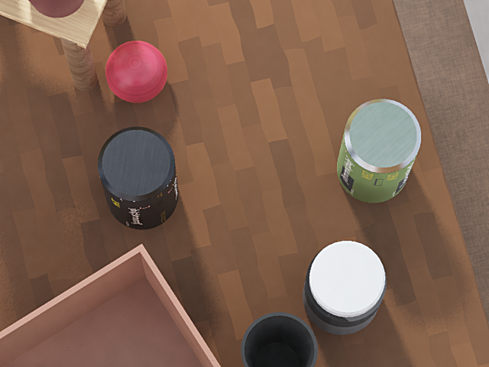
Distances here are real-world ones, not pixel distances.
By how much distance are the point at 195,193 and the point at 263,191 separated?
0.06 metres

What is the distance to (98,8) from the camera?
1.58 meters

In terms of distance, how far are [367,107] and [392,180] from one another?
2.81 inches

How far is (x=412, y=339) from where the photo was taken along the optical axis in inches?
65.32

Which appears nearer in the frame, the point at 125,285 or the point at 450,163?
the point at 125,285

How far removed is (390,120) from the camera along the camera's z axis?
1580 millimetres

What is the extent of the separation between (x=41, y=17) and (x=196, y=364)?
0.34 m

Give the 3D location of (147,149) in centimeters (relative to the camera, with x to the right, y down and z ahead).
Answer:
(-8.2, -2.9, 157.3)

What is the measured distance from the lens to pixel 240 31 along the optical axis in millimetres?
1726

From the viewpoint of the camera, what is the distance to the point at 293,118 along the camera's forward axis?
67.19 inches

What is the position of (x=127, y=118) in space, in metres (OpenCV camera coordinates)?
(-0.108, -0.060, 1.705)

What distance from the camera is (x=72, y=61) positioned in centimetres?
162.4

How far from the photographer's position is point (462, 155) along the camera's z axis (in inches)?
104.55

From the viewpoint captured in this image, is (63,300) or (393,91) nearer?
(63,300)

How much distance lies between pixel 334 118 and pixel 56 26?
287 mm

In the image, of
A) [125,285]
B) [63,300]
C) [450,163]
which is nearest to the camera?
[63,300]

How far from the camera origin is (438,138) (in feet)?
8.73
